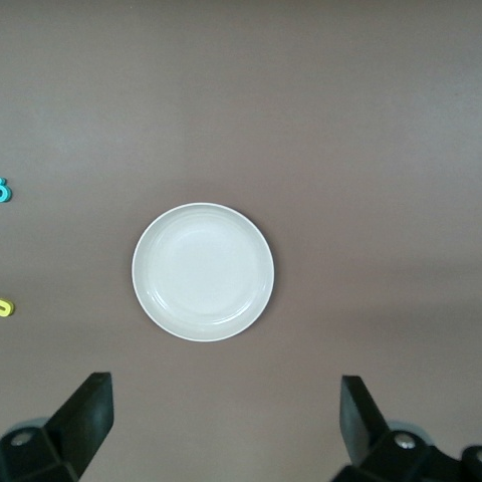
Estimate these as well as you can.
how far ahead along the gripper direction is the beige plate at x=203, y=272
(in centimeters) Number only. 39.7
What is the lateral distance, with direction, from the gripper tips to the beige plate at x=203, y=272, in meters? left: 0.061
